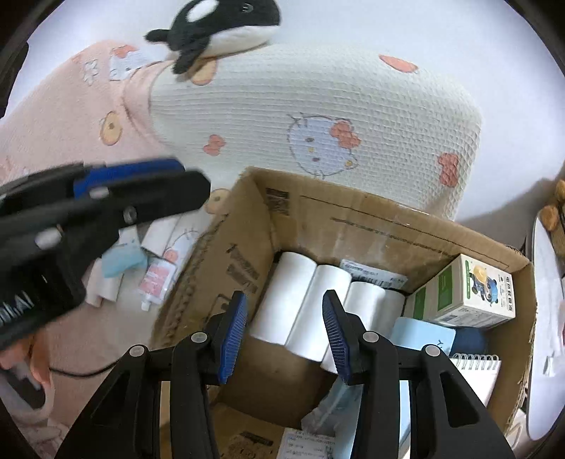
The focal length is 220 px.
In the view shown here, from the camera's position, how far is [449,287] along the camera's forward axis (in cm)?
15.1

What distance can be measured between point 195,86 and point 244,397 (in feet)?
1.433

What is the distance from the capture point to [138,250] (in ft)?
1.137

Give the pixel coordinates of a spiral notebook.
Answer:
(476,370)

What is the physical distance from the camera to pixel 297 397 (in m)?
0.232

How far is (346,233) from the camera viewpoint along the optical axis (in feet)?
0.636

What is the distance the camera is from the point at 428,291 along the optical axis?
188 millimetres

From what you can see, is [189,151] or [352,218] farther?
[189,151]

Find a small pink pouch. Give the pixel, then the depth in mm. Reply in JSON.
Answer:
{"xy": [157, 278], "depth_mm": 300}

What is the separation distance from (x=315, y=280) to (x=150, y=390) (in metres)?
0.209

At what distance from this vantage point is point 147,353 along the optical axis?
2.48 inches

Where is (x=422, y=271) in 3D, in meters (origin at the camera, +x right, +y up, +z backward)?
(0.148, -0.036, -0.193)

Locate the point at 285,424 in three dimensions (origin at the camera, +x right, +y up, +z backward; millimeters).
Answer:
(4, -252, -212)

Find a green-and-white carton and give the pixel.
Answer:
(469, 296)

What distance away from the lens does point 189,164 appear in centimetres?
35.9

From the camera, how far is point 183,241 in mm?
353

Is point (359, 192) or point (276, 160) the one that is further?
point (276, 160)

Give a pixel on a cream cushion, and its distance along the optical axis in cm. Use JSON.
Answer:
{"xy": [317, 117], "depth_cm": 28.0}

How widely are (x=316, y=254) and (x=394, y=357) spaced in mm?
181

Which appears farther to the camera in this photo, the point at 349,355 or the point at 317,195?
the point at 317,195

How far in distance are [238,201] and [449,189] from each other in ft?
1.061

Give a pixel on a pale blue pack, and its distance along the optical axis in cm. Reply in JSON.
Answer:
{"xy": [420, 335], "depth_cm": 15.2}
